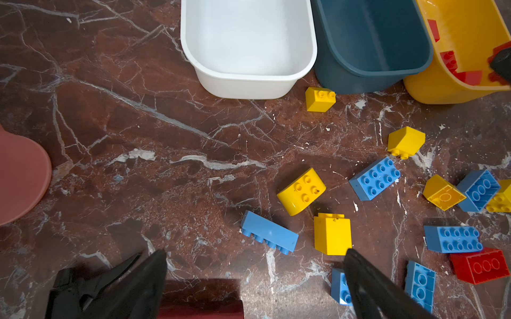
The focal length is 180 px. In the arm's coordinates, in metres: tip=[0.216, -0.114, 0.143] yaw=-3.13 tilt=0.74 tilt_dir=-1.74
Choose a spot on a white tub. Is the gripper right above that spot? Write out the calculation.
White tub: at (249, 41)
Spot straight below the gripper: (234, 232)
Gap right in the picture: about 0.016 m
Gap up in the picture: about 0.270 m
Picture right, in the arm's axes = (cos(yaw), sin(yaw)) = (cos(-3.13), sin(-3.13)) = (-1.000, -0.012)
Picture up, in the arm's axes = (-sin(yaw), cos(yaw)) = (0.012, -1.000)
Move = gap right * picture right + gap up * picture up = 0.016 * (-1.000, -0.012) + 0.270 * (0.012, -1.000) = (-0.013, -0.270) m
Goal = tip + move = (0.216, -0.114) + (-0.013, -0.270) = (0.203, -0.384) m
Distance to move = sqrt((-0.013)^2 + (-0.270)^2) = 0.270 m
Lined up (within 0.02 m)? 0.270 >= 0.02, so no
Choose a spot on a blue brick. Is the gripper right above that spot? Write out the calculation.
Blue brick: at (375, 178)
Spot straight below the gripper: (234, 232)
Gap right in the picture: about 0.191 m
Gap up in the picture: about 0.064 m
Picture right, in the arm's axes = (cos(yaw), sin(yaw)) = (cos(-3.13), sin(-3.13)) = (-1.000, -0.012)
Picture up, in the arm's axes = (-sin(yaw), cos(yaw)) = (0.012, -1.000)
Move = gap right * picture right + gap up * picture up = 0.191 * (-1.000, -0.012) + 0.064 * (0.012, -1.000) = (-0.190, -0.066) m
Goal = tip + move = (0.216, -0.114) + (-0.190, -0.066) = (0.026, -0.180) m
Distance to move = sqrt((-0.190)^2 + (-0.066)^2) = 0.201 m
Lined up (within 0.02 m)? 0.201 >= 0.02, so no
